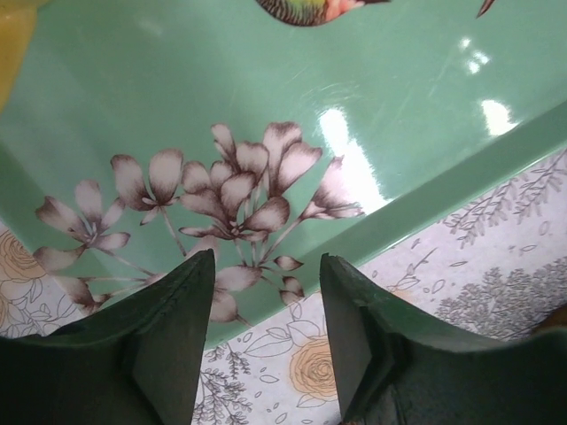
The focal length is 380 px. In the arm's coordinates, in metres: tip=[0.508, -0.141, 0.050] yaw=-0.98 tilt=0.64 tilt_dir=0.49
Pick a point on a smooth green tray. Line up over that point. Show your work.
Smooth green tray: at (436, 93)
Where the gripper would land: (263, 242)
Offset right in the image ≈ 0.073 m
Offset up in the image ≈ 0.066 m
Image right, in the arm's axes = (cos(yaw), sin(yaw)) = (cos(-0.98), sin(-0.98)) = (0.557, -0.830)
Image up, in the arm's axes = (-sin(yaw), cos(yaw)) = (0.830, 0.557)
Move = offset right × image right + offset up × image up = 0.073 × (0.557, -0.830) + 0.066 × (0.830, 0.557) = (0.095, -0.024) m
Target = tip + move = (0.508, -0.141) + (0.095, -0.024) = (0.603, -0.165) m
Length of the move = √(0.095² + (-0.024)²) = 0.098 m
Lined up before the move (within 0.02 m)? 0.098 ≥ 0.02, so no
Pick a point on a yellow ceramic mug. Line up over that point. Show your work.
Yellow ceramic mug: at (6, 17)
Where the gripper would land: (263, 242)
Offset right in the image ≈ -0.082 m
Offset up in the image ≈ 0.086 m
Image right, in the arm's axes = (cos(yaw), sin(yaw)) = (cos(-0.98), sin(-0.98)) = (0.557, -0.830)
Image up, in the arm's axes = (-sin(yaw), cos(yaw)) = (0.830, 0.557)
Move = offset right × image right + offset up × image up = -0.082 × (0.557, -0.830) + 0.086 × (0.830, 0.557) = (0.026, 0.116) m
Target = tip + move = (0.508, -0.141) + (0.026, 0.116) = (0.534, -0.025) m
Length of the move = √(0.026² + 0.116²) = 0.119 m
Lined up before the move (within 0.02 m)? 0.119 ≥ 0.02, so no
